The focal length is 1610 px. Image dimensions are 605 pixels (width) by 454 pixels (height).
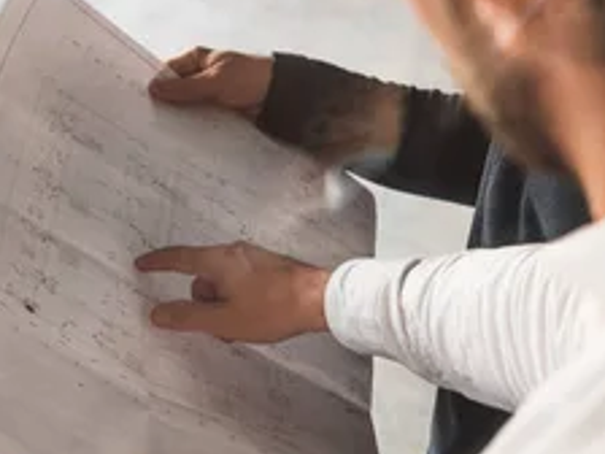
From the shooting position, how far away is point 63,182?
944mm

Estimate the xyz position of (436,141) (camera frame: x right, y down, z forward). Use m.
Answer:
(0.10, -0.06, 1.16)

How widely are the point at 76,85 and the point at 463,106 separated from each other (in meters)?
0.30

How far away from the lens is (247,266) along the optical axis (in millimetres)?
989

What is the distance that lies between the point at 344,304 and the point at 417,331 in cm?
8

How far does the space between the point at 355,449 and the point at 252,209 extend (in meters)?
0.17

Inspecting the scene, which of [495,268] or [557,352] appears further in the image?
[495,268]

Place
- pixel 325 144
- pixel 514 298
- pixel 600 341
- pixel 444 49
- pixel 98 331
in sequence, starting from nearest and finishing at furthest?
pixel 600 341 → pixel 444 49 → pixel 514 298 → pixel 98 331 → pixel 325 144

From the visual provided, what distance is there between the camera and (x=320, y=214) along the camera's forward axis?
110 cm

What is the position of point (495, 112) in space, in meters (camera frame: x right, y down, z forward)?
(0.07, -0.04, 0.60)

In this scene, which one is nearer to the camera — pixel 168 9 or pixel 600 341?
pixel 600 341

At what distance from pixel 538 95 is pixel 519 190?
0.44 meters

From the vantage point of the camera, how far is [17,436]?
0.81 m

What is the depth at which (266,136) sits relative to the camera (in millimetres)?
1113

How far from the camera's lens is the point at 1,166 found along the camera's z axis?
35.4 inches

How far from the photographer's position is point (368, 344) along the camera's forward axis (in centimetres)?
93

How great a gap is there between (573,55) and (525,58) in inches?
0.9

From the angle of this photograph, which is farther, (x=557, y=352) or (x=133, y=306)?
(x=133, y=306)

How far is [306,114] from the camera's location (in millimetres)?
1127

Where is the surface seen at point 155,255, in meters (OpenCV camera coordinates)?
(-0.09, 0.02, 0.97)

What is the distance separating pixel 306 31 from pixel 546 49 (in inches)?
130

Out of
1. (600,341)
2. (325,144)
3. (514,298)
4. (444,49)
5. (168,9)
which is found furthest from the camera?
(168,9)

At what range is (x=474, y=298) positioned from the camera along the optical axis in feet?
2.63
